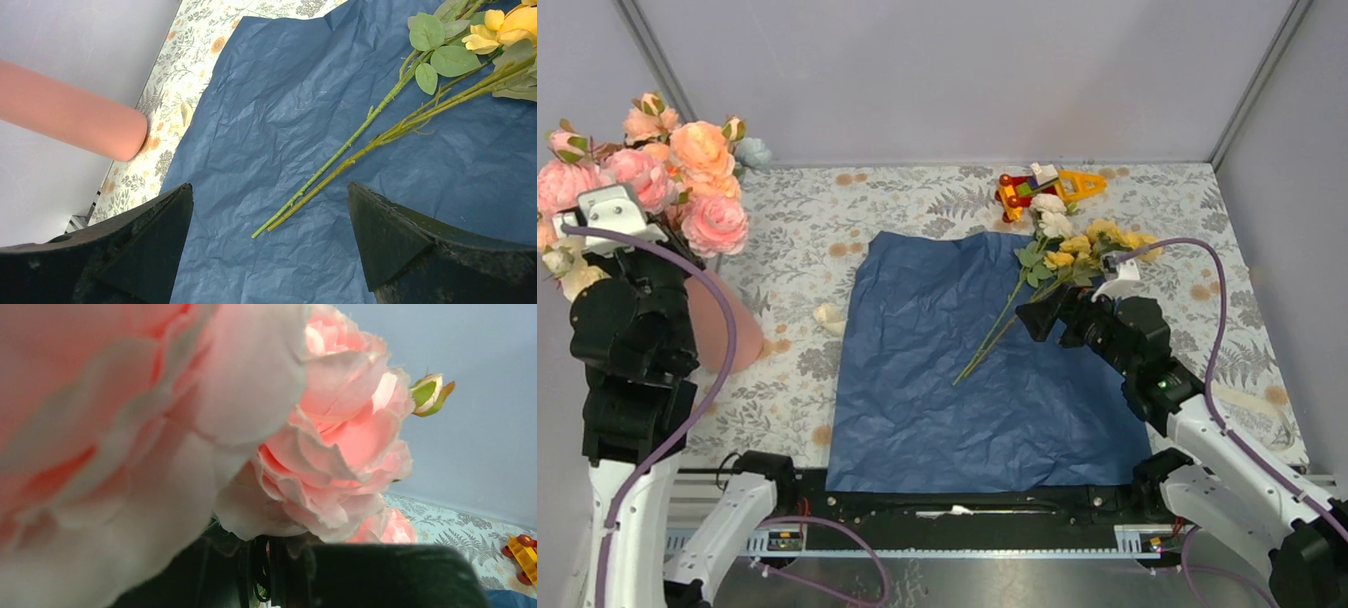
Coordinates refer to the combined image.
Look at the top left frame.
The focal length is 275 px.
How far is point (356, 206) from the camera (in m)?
0.135
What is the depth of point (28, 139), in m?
0.617
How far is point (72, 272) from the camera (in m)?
0.061
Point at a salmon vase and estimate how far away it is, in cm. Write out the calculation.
Pixel: (76, 114)
Edge pixels: (58, 139), (77, 87)
Size in pixels = √((77 − 58)² + (139 − 87)²) = 55 px
Actual size ≈ 10.5 cm
Distance = focal length × actual size / size in pixels = 275 × 10.5 / 55 = 52.5 cm
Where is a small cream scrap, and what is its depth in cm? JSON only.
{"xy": [185, 114], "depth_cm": 53.6}
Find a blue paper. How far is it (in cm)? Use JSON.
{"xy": [253, 95], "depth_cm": 43.2}
